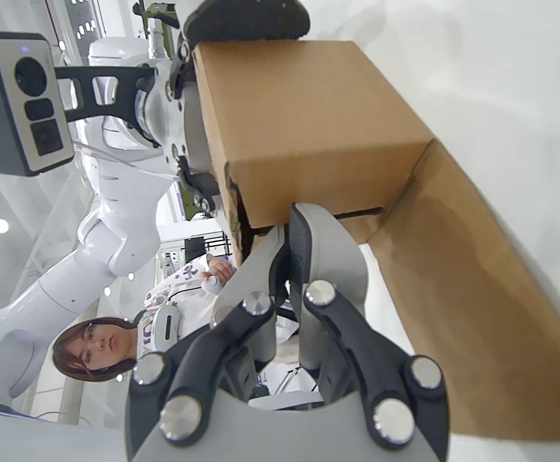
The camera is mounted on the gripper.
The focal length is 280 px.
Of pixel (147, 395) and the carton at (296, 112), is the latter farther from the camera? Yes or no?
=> Yes
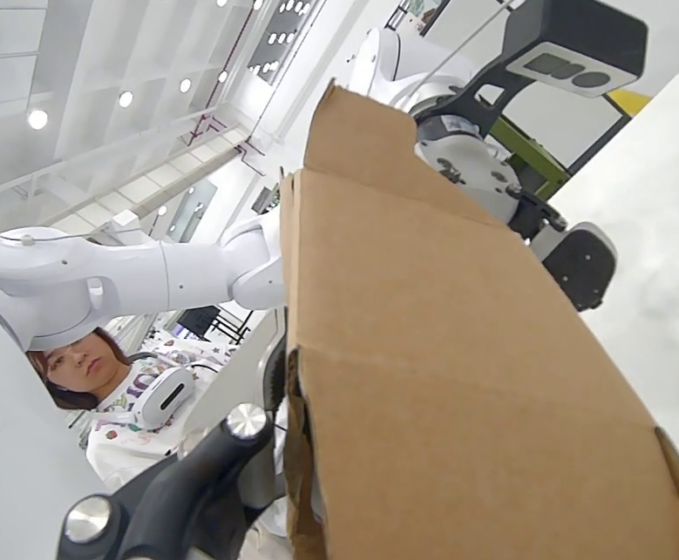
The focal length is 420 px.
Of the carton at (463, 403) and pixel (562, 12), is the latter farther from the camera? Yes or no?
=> Yes
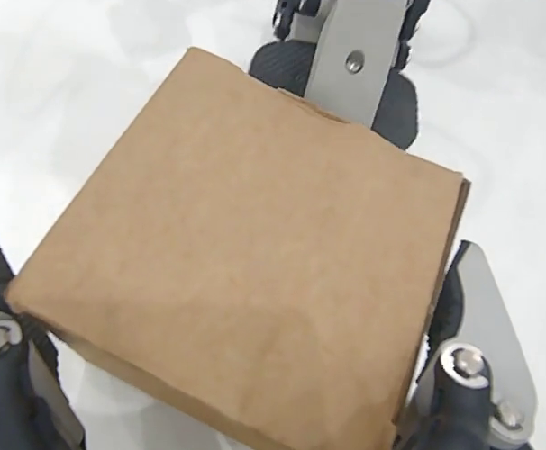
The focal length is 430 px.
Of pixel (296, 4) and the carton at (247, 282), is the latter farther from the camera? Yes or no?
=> No
